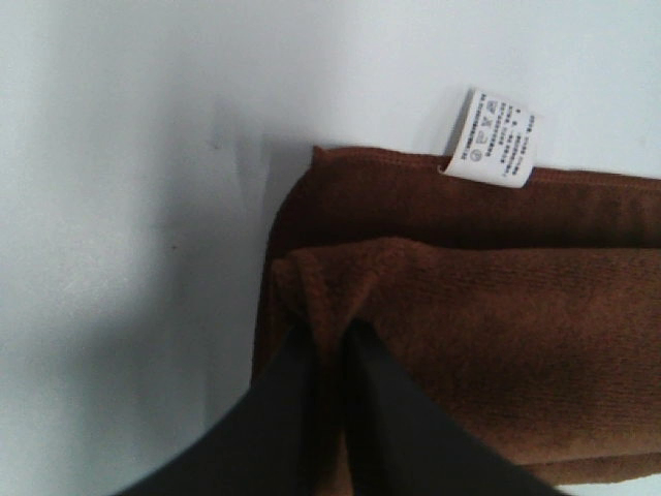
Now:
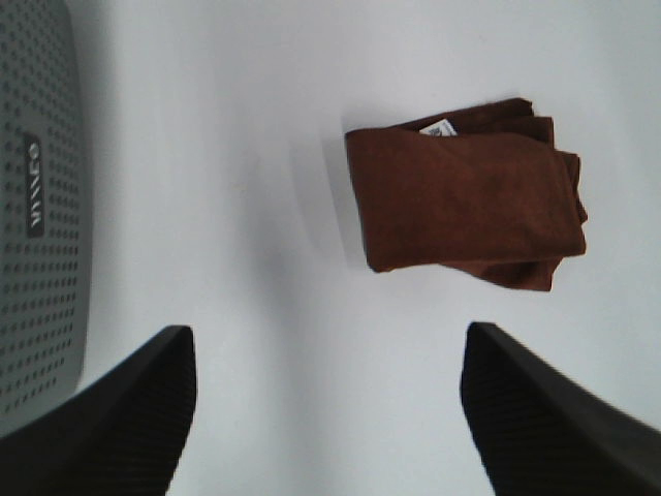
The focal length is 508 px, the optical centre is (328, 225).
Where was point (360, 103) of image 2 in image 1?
[511, 106]
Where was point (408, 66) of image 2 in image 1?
[619, 61]
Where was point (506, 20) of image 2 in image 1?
out of view
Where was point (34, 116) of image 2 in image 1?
out of view
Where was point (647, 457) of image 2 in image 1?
on the gripper
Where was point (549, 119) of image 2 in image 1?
out of view
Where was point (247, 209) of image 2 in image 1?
[183, 285]
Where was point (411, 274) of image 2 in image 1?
out of view
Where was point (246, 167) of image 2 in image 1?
[211, 176]
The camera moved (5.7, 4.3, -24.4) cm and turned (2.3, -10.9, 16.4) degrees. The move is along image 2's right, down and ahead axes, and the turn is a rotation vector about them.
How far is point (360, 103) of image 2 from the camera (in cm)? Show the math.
Same point in image 1: (511, 106)
Lens distortion: small
Corrected for the turn = (511, 106) rotated by (-2.3, 10.9, -16.4) degrees = (582, 53)
Shift in x = 582 − 360 = 222 px
Pixels from centre = 582 − 328 = 254 px
Depth = (focal length × move right − pixels from centre × move ahead) / shift = (508 × 5.7 − 254 × (-24.4)) / 222 = (2895.6 − (-6197.6)) / 222 = 9093.2 / 222 = 41.0 cm
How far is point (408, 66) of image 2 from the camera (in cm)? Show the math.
Same point in image 1: (619, 61)
Lens distortion: small
Corrected for the turn = (619, 61) rotated by (-2.3, 10.9, -16.4) degrees = (691, -35)
Shift in x = 691 − 408 = 283 px
Pixels from centre = 691 − 328 = 363 px
Depth = (focal length × move right − pixels from centre × move ahead) / shift = (508 × 5.7 − 363 × (-24.4)) / 283 = (2895.6 − (-8857.2)) / 283 = 11752.8 / 283 = 41.5 cm
